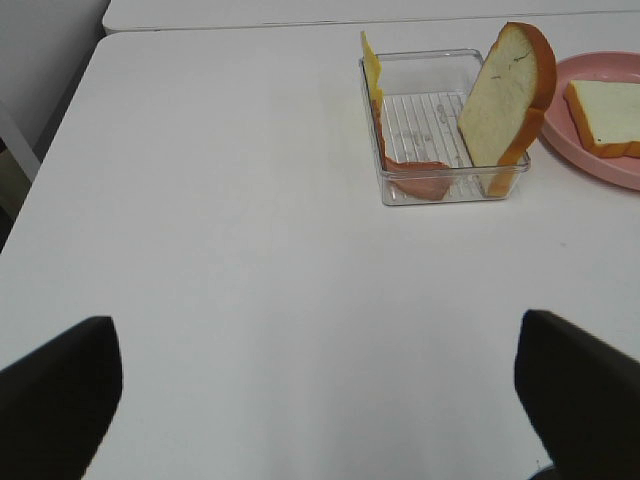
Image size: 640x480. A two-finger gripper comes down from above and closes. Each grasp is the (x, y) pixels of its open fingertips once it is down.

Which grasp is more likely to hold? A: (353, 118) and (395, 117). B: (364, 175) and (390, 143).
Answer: A

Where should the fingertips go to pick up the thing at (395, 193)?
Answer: [[350, 161], [405, 157]]

